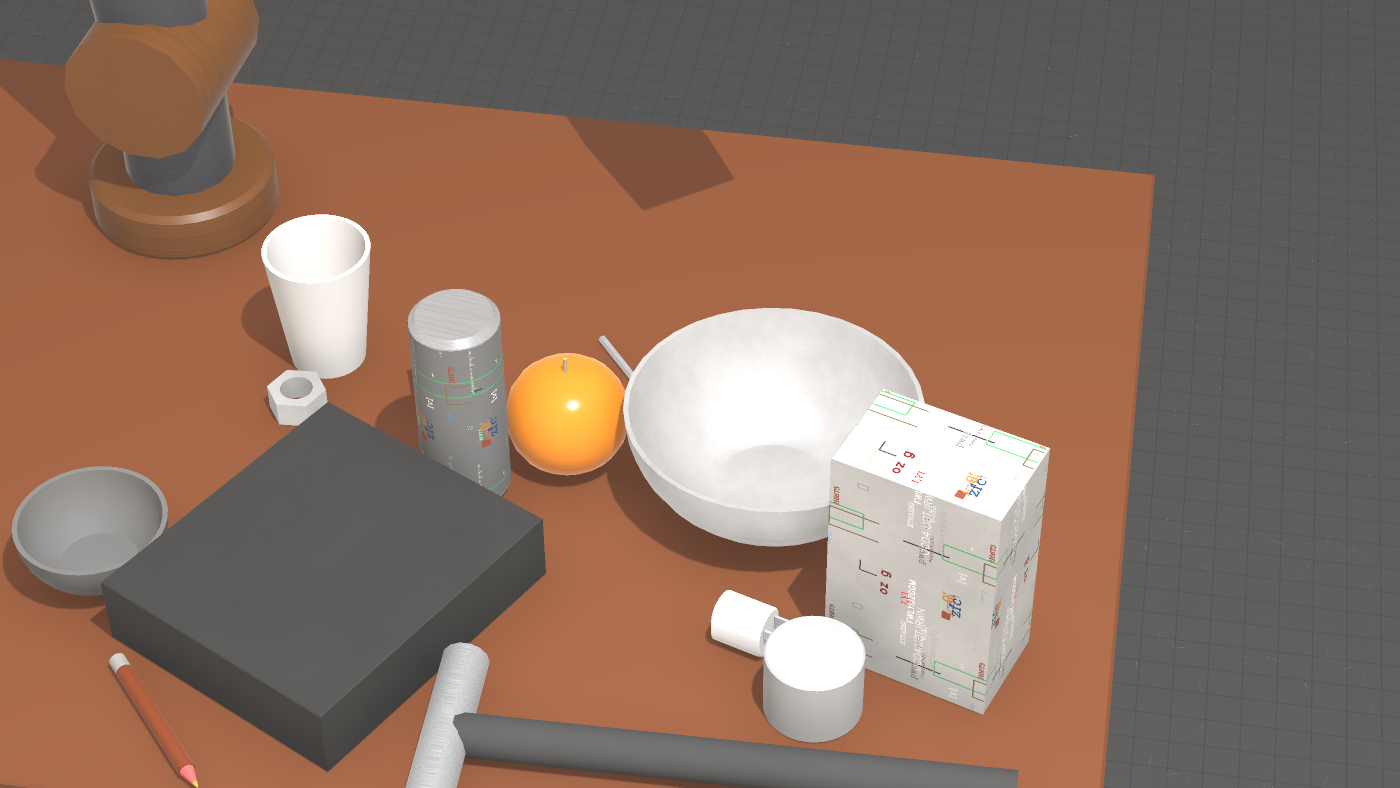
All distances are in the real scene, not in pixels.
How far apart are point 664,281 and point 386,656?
40.2 cm

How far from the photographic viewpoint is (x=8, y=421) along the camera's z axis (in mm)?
1735

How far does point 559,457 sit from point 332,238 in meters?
0.220

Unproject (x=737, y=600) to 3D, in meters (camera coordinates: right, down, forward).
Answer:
(0.021, 0.116, 1.578)

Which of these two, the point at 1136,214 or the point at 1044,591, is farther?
the point at 1136,214

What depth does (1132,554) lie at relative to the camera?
264.5cm

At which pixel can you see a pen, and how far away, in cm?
(153,718), 154.3 cm

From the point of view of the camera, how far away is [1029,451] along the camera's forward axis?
4.886ft

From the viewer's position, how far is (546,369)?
1667 millimetres

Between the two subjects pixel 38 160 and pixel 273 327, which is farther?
pixel 38 160

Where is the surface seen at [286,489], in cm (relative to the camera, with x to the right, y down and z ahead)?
(-24.0, 5.5, 162.3)

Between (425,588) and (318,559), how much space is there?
0.217 feet

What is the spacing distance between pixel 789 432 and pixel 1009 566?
25.4 centimetres

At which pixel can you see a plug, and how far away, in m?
[744, 622], 1.570 m

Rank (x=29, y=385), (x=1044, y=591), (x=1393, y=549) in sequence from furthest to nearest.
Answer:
(x=1393, y=549) → (x=29, y=385) → (x=1044, y=591)

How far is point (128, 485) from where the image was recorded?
64.95 inches

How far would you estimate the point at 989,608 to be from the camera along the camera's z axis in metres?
1.497

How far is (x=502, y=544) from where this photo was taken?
1.590 metres

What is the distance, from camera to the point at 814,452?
5.593 ft
